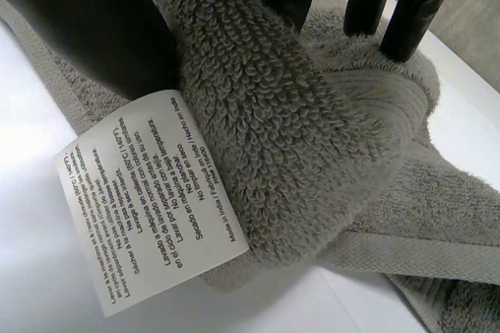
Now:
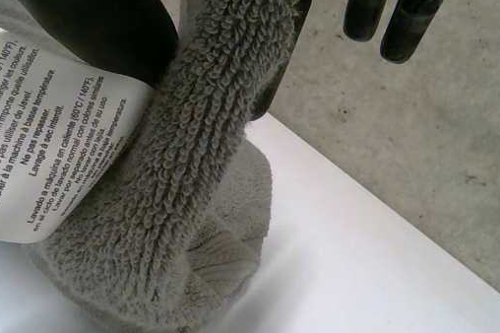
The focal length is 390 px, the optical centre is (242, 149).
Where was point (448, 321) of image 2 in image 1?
out of view
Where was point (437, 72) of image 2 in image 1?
out of view
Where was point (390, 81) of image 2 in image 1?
out of view
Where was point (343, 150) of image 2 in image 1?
out of view
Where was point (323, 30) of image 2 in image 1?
out of view
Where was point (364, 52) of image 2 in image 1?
out of view
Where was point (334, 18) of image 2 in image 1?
out of view
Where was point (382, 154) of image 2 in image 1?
out of view
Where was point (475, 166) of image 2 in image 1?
out of view
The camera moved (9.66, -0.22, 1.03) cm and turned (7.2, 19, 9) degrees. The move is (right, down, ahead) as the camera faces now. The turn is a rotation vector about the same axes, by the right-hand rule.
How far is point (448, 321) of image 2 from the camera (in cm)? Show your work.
Match in image 1: out of view, so can't triangulate
Depth by eye ≈ 41.8 cm
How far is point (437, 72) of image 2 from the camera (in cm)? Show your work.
Match in image 1: out of view, so can't triangulate
Depth by eye ≈ 54.8 cm
